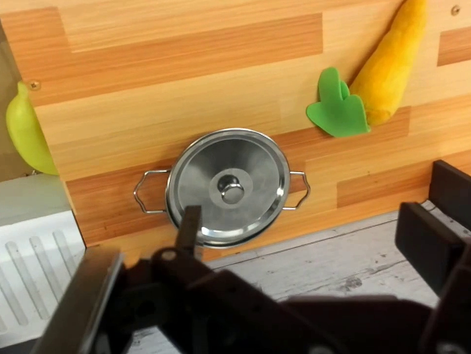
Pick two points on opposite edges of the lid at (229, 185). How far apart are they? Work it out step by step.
Actual size ≈ 9.6 cm
Opposite edges: (184, 151), (273, 220)
Size in the image = √((273 - 184)² + (220 - 151)²) = 113 px
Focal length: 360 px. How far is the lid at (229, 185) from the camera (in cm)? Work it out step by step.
Distance from the camera = focal length · actual size / size in the image = 360 · 9.6 / 113 = 30.6 cm
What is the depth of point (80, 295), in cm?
9.4
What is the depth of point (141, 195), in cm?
30.3
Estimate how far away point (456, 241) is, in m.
0.12
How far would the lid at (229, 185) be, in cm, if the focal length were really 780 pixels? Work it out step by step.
Distance from the camera = focal length · actual size / size in the image = 780 · 9.6 / 113 = 66.3 cm
